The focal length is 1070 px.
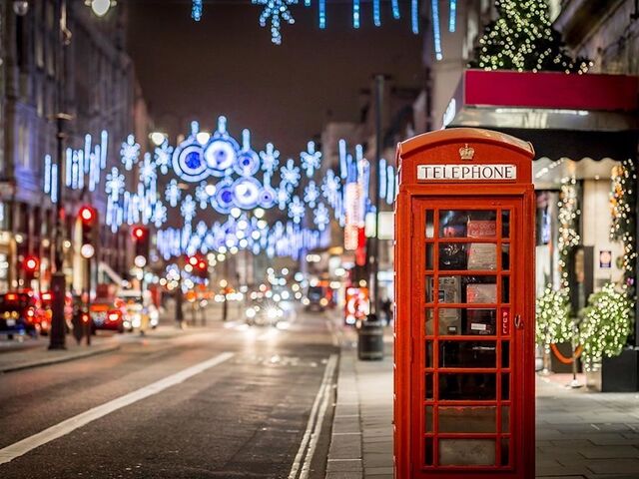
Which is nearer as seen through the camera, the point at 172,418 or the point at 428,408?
the point at 428,408

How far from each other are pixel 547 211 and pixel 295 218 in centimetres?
3869

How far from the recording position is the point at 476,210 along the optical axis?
8.37 meters

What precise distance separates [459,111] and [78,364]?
43.6 feet

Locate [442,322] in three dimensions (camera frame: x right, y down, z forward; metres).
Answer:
(0.97, 0.65, 8.37)

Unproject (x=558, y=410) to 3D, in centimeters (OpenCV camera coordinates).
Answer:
(323, 231, 1440)

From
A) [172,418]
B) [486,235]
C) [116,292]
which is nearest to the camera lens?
[486,235]

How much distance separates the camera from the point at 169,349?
33250 millimetres

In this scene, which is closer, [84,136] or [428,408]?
[428,408]

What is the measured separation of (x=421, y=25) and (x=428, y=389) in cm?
5979

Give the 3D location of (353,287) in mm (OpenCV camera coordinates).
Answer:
(1356, 1906, 42000)

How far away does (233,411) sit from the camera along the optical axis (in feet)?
52.6

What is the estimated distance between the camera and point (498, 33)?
19.2 meters

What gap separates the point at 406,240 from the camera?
838 centimetres

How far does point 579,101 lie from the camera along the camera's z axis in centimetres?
1573

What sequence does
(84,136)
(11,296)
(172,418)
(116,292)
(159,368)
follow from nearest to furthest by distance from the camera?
(172,418)
(159,368)
(11,296)
(116,292)
(84,136)

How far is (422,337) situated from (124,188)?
238 ft

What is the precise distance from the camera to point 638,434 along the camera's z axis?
1189cm

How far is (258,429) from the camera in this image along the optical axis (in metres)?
14.1

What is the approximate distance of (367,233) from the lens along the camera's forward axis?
33.8 m

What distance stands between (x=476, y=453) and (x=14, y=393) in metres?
11.3

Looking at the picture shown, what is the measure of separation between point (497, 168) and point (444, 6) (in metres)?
42.8
